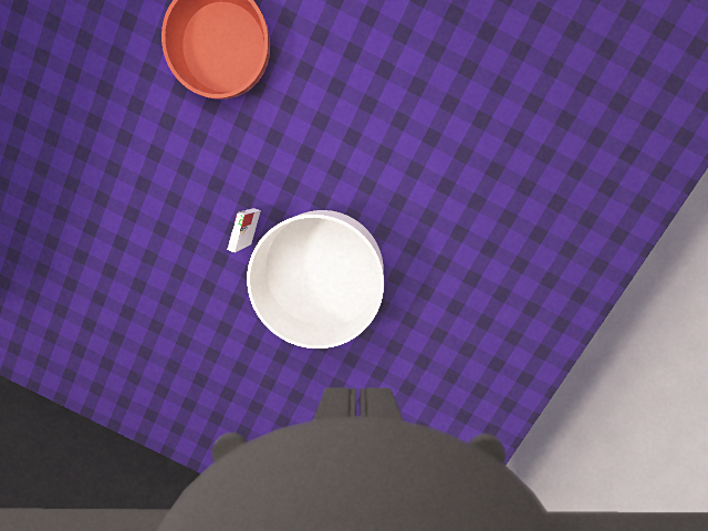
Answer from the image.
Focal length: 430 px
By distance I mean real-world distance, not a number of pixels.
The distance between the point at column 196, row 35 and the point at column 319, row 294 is 320 mm.
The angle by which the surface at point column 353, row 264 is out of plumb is 90 deg.
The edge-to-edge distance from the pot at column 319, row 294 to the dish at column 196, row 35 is 142 mm.
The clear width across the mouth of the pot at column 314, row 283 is 139 mm.
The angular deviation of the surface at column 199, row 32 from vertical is 90 deg.
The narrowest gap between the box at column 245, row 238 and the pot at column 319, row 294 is 20 mm.
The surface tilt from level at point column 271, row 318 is 89 deg.
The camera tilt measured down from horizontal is 78 deg.
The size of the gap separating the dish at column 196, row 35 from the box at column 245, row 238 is 120 mm.
